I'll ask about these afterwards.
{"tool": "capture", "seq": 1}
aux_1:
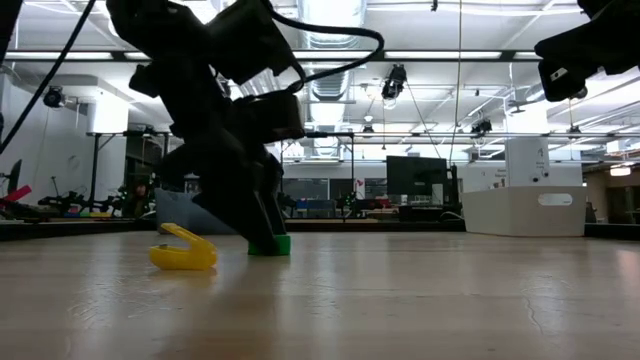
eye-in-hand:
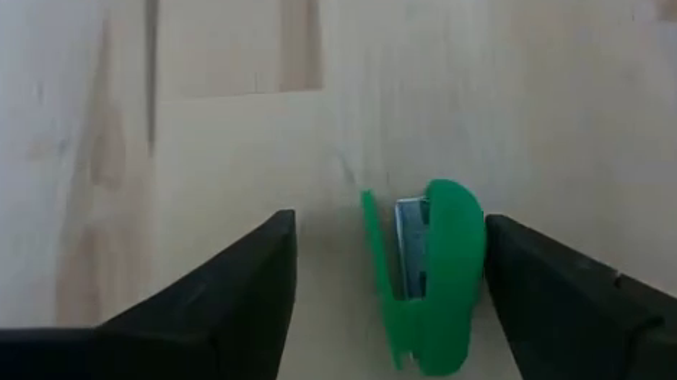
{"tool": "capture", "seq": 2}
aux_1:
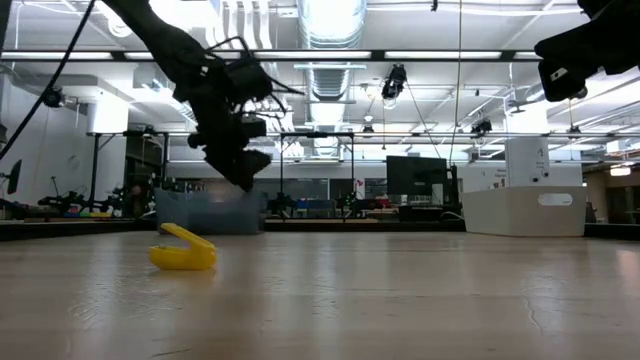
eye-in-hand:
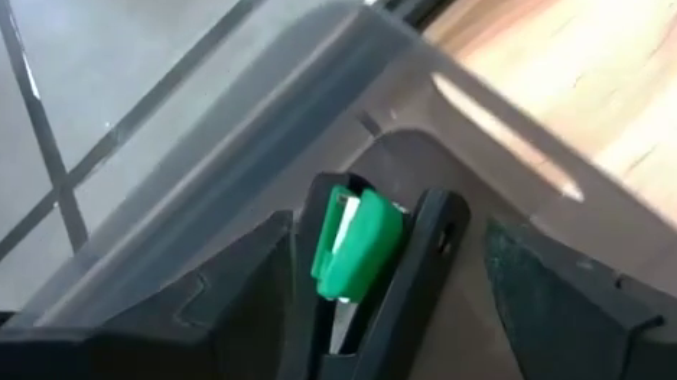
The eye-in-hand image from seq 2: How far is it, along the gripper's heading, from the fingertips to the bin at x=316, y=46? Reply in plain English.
The fingertips would draw even with the bin at x=316, y=46 after a forward move of 11.7 cm.

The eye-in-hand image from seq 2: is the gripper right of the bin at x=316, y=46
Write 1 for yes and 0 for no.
1

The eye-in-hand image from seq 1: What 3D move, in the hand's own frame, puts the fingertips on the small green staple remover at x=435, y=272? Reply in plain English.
The arm brings its fingertips to the small green staple remover at x=435, y=272 by translating the gripper 0.8 cm right, 0.1 cm down and 1.5 cm back.

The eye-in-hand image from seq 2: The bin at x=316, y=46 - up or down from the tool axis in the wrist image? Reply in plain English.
From the wrist cam's viewpoint, getting the tool on the bin at x=316, y=46 means going up.

